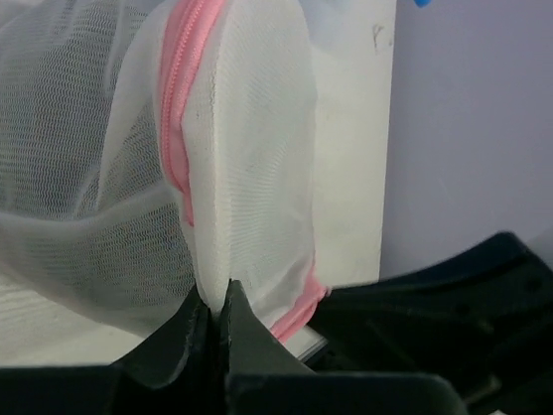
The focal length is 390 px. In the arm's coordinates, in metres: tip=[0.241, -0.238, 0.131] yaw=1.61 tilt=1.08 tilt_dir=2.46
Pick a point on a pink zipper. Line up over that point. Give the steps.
Pink zipper: pixel (193, 19)
Going straight down, the gripper lands at: (63, 246)
Offset right in the picture: about -0.026 m (measured parallel to the ground, though from here the point appears right of the landing spot)
Offset up in the picture: about 0.087 m
Picture right, in the arm's axes = (cos(yaw), sin(yaw)) = (cos(1.61), sin(1.61)) = (-0.039, 0.999)
Picture up, in the arm's axes = (-sin(yaw), cos(yaw)) = (-0.999, -0.039)
Move = offset right * picture right + offset up * picture up = -0.026 * (-0.039, 0.999) + 0.087 * (-0.999, -0.039) = (-0.086, -0.029) m
Goal = tip + move = (0.241, -0.238) + (-0.086, -0.029) = (0.155, -0.267) m
Distance to move = sqrt((-0.086)^2 + (-0.029)^2) = 0.091 m
Already lined up (within 0.02 m)? 0.091 >= 0.02, so no
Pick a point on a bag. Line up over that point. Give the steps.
Bag: pixel (137, 134)
Going straight down, the gripper lands at: (63, 246)
Offset right in the picture: about -0.028 m (measured parallel to the ground, though from here the point appears right of the landing spot)
Offset up in the picture: about 0.055 m
Picture right, in the arm's axes = (cos(yaw), sin(yaw)) = (cos(1.61), sin(1.61)) = (-0.039, 0.999)
Picture up, in the arm's axes = (-sin(yaw), cos(yaw)) = (-0.999, -0.039)
Move = offset right * picture right + offset up * picture up = -0.028 * (-0.039, 0.999) + 0.055 * (-0.999, -0.039) = (-0.054, -0.030) m
Goal = tip + move = (0.241, -0.238) + (-0.054, -0.030) = (0.187, -0.268) m
Distance to move = sqrt((-0.054)^2 + (-0.030)^2) = 0.062 m
Already lined up (within 0.02 m)? 0.062 >= 0.02, so no
